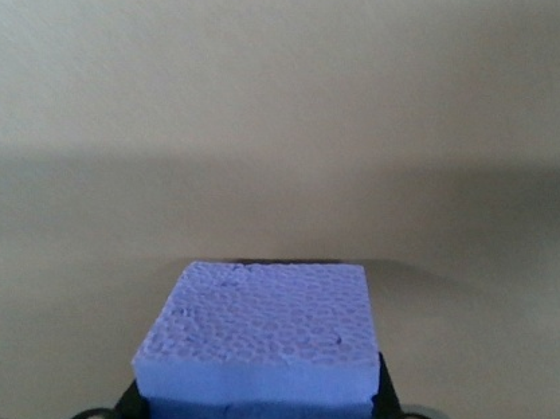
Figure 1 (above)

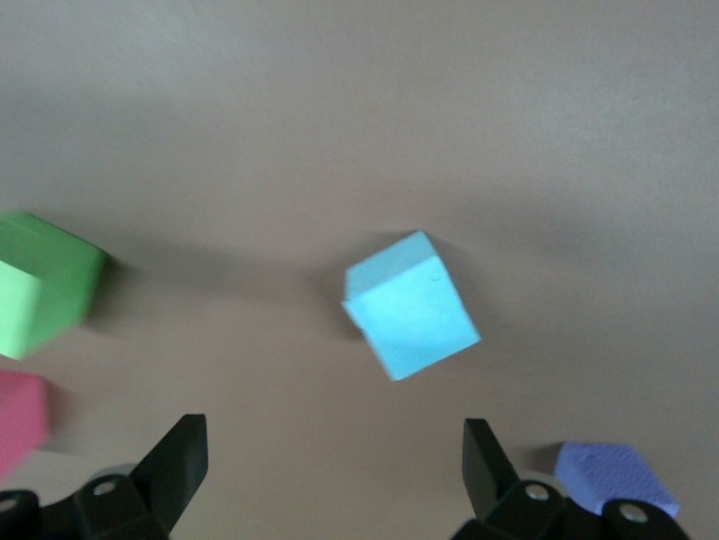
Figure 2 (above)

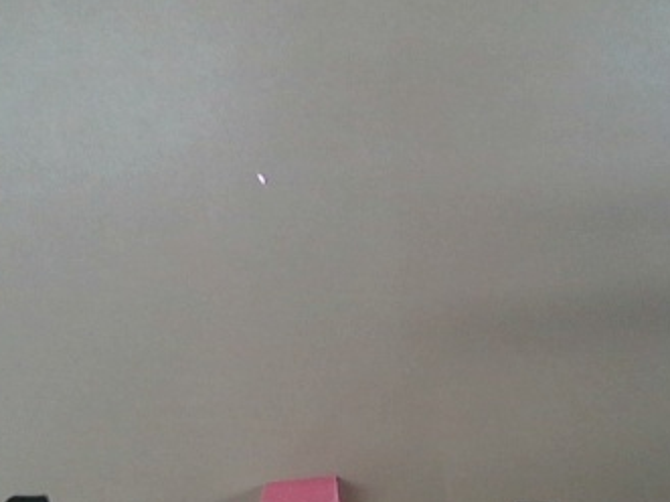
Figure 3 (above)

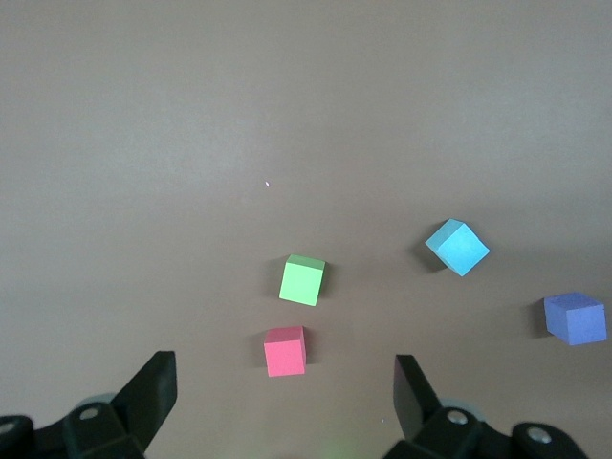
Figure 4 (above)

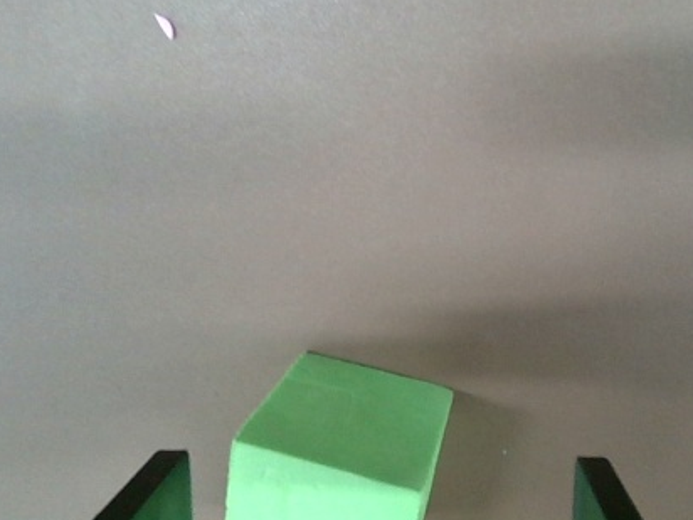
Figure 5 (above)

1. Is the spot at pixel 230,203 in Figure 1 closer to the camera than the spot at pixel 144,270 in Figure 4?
yes
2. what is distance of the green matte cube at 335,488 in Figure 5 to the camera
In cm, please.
approx. 19.6 centimeters
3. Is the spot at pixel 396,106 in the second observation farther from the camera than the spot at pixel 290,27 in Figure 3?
no
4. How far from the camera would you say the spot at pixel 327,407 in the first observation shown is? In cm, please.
approx. 11.9 centimeters
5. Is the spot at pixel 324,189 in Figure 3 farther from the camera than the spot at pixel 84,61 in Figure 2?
yes
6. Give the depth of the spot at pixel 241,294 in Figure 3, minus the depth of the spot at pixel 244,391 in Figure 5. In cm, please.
37.4 centimeters
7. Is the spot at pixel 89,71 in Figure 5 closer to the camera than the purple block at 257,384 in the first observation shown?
no
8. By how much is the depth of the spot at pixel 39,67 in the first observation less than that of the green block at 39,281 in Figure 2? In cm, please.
7.1 centimeters
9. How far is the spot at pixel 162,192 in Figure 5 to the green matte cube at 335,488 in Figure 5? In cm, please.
approx. 12.2 centimeters
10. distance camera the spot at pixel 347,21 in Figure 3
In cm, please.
approx. 60.6 centimeters
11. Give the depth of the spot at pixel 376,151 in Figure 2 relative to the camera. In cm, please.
approx. 28.2 centimeters
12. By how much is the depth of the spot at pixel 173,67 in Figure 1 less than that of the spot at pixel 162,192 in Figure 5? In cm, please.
6.8 centimeters
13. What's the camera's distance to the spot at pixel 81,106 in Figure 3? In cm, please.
approx. 61.7 centimeters
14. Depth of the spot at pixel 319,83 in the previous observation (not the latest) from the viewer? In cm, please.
approx. 59.1 centimeters
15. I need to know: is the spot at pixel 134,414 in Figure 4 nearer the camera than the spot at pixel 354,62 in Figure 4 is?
yes
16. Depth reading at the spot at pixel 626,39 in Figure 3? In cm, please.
approx. 60.7 centimeters
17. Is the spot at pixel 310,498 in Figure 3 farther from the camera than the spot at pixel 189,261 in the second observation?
yes
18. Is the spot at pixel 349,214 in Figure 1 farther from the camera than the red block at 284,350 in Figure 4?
no
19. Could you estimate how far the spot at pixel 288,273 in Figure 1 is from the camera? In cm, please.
approx. 16.6 centimeters
